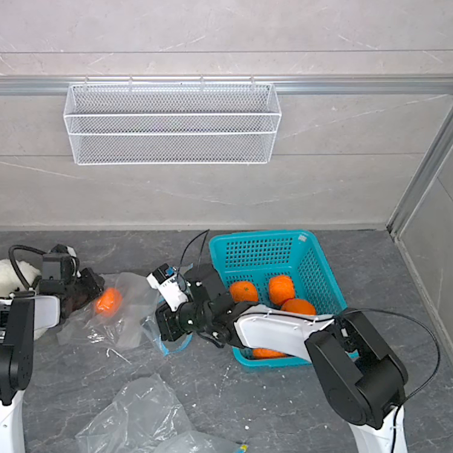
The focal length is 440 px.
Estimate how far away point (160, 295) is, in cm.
89.8
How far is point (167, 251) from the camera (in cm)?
118.2
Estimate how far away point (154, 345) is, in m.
0.881
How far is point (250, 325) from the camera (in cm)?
71.2
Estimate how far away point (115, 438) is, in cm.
82.9
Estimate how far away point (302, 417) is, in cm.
89.4
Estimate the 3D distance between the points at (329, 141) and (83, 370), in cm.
78.3
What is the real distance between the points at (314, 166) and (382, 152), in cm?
16.3
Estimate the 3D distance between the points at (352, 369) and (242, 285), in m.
0.488
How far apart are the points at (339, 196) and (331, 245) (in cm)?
13.3
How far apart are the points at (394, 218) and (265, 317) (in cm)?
76.1
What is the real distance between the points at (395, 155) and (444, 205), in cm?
16.6
